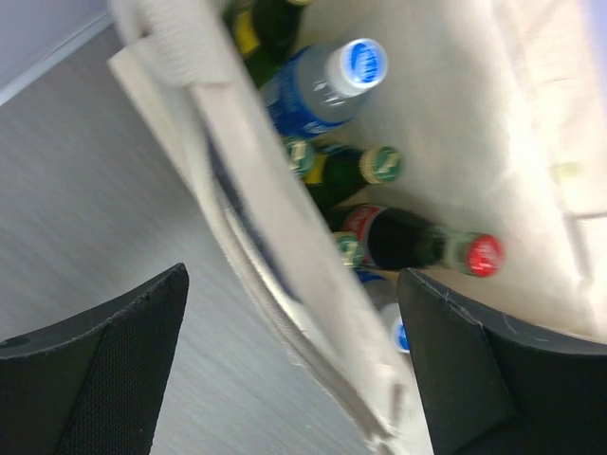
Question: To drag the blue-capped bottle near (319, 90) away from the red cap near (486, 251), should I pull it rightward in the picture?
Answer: no

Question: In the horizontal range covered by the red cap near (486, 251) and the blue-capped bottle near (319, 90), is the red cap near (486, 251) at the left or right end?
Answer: right

